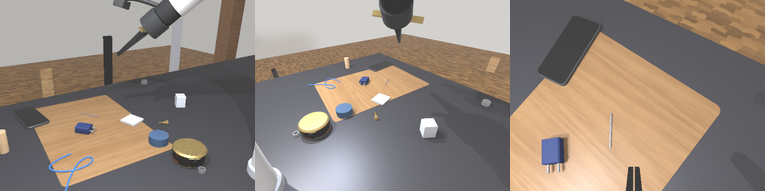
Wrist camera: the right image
Looking at the image, is the plug situated on the gripper's left or right?
[A] left [B] right

[A]

Looking at the image, is the driver bit situated on the gripper's left or right?
[A] right [B] left

[B]

Looking at the image, is the phone situated on the gripper's left or right?
[A] right [B] left

[B]

